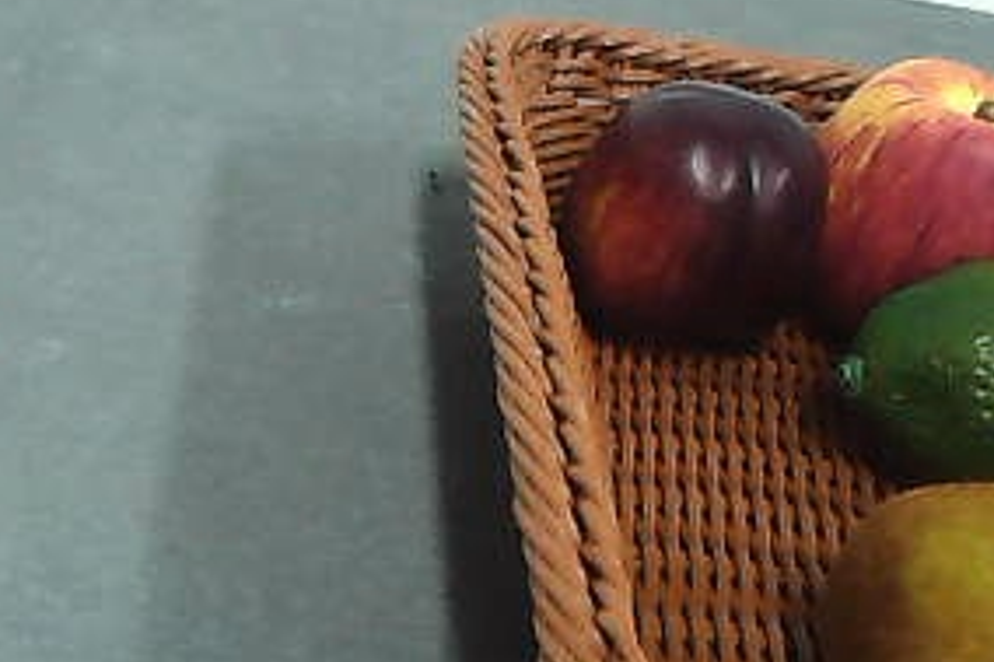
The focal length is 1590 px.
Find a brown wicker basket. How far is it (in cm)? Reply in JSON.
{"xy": [691, 485], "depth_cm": 35.7}
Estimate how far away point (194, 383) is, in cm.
37.1
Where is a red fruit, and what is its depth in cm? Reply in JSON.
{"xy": [698, 197], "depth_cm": 37.2}
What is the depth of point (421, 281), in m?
0.43
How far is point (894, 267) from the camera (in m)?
0.39
